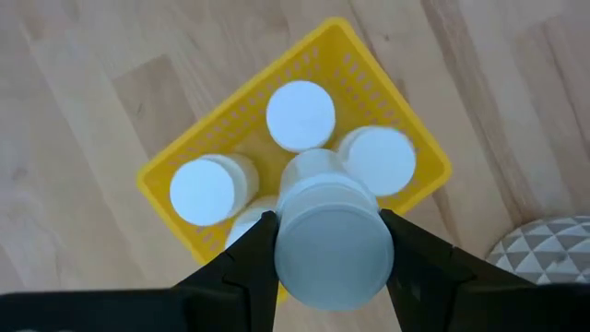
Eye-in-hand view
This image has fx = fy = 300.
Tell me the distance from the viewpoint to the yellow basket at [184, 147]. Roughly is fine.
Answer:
0.17 m
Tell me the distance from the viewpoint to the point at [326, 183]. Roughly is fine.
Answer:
0.10 m
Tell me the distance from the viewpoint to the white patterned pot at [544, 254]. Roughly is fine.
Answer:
0.18 m
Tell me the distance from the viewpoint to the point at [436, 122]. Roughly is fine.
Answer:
0.22 m
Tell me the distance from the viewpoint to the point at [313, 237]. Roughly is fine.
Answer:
0.09 m
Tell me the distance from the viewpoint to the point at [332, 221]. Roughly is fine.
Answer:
0.09 m
